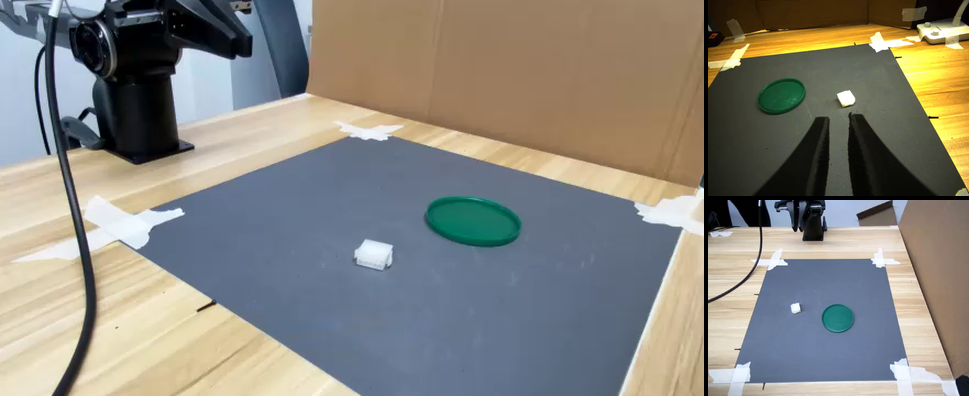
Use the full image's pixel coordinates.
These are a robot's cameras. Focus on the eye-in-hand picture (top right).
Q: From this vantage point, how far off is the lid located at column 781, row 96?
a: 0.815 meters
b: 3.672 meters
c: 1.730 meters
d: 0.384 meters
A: d
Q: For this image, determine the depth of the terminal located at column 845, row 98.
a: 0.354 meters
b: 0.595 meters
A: a
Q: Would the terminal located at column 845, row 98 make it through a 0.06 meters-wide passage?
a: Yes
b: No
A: a
